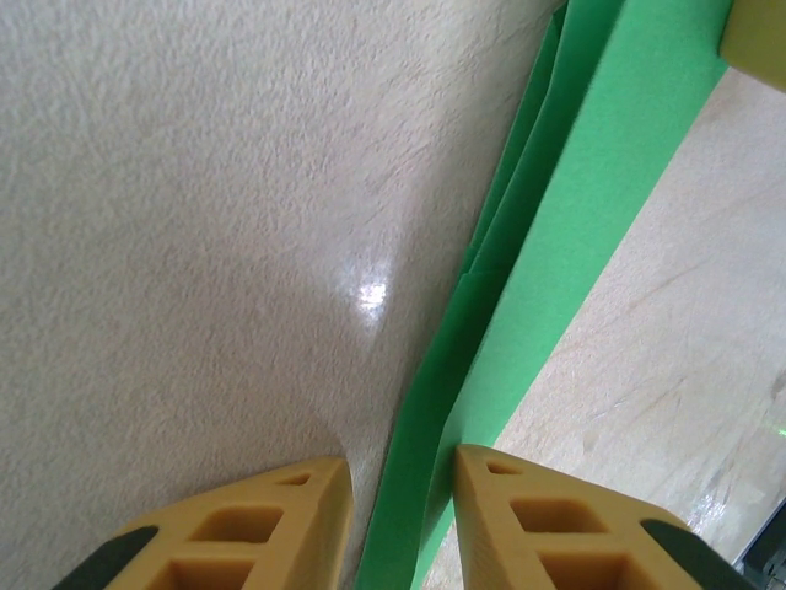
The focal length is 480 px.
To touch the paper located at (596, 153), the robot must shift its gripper 4 cm right, 6 cm up and 3 cm forward.
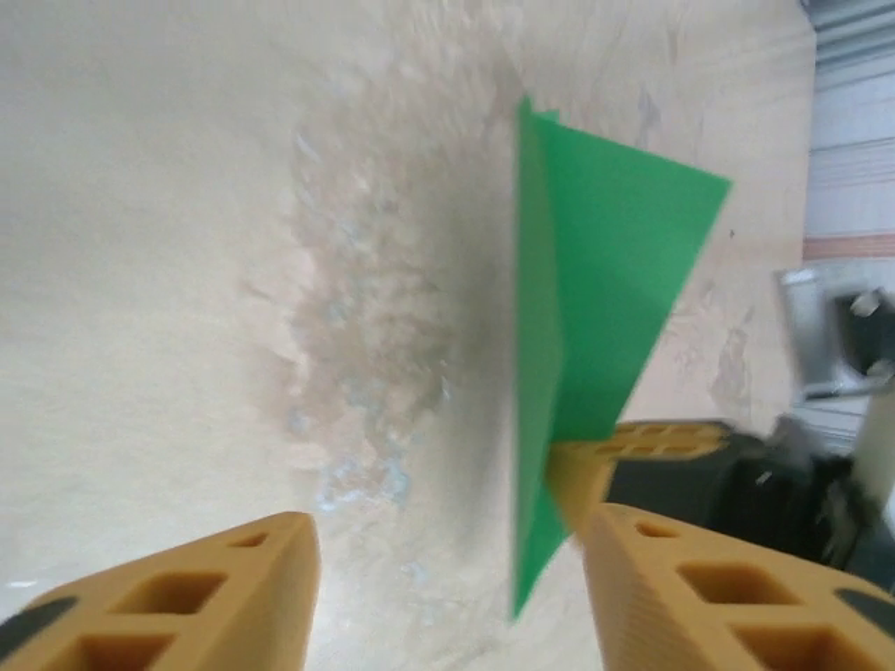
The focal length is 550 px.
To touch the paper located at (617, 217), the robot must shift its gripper 6 cm right, 2 cm up and 12 cm forward.
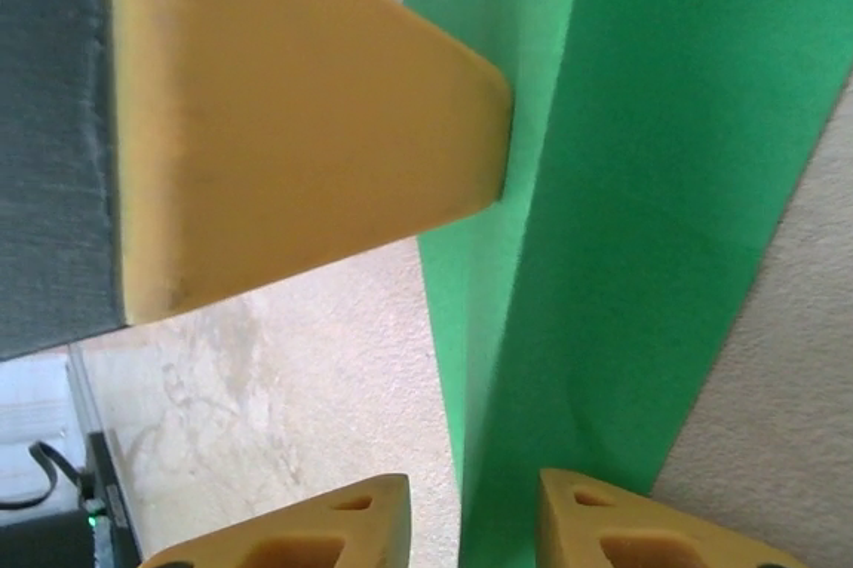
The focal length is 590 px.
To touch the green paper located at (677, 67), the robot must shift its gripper 3 cm right, 6 cm up and 1 cm forward.
